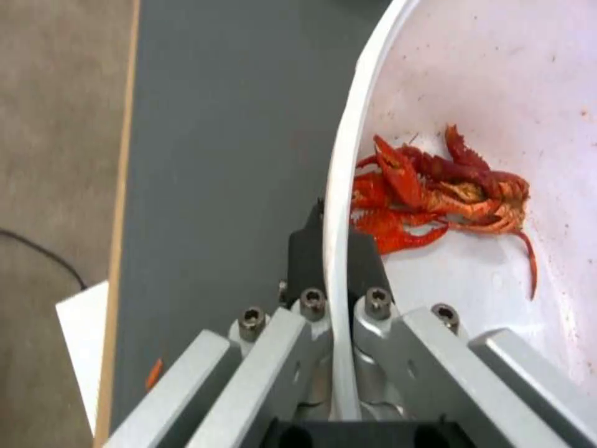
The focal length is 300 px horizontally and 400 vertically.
What is the distance between the camera and pixel (x=41, y=271)?
77.9 cm
What is the distance between the camera and pixel (x=206, y=274)?
20.1 cm
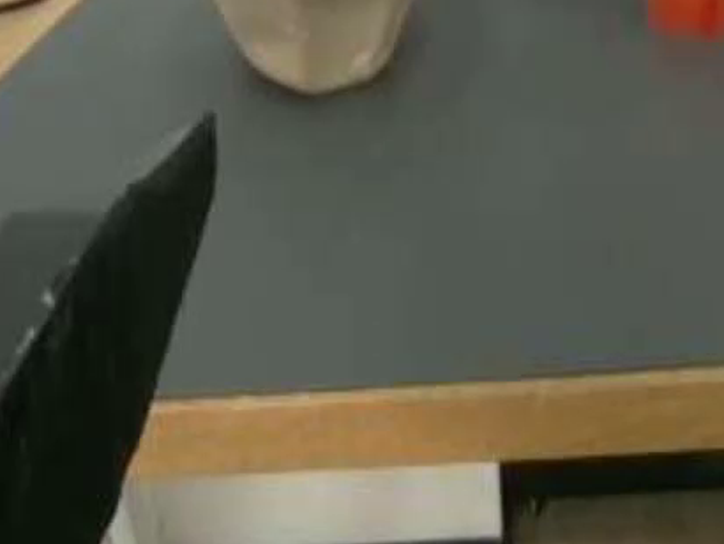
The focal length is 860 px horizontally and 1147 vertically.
What is the distance between the camera and pixel (x=661, y=408)?
26.7 cm
What is the distance between the camera and pixel (x=241, y=253)?
34.8 cm
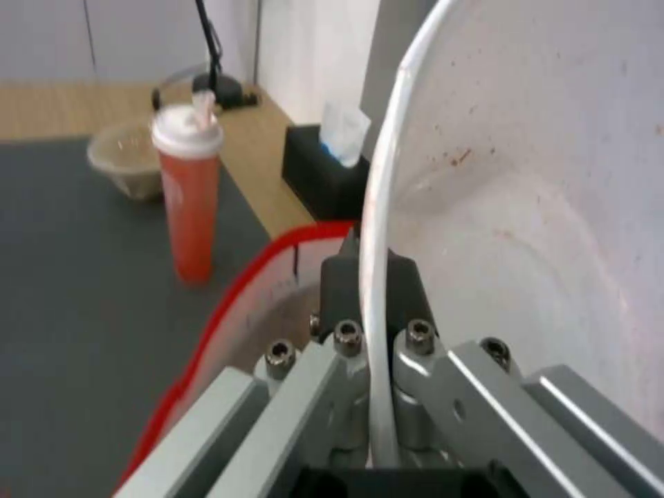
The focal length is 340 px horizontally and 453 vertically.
What is the distance between the camera and pixel (x=72, y=294)?
48.4 cm
What is the distance between the camera and pixel (x=476, y=72)?
16.7 cm
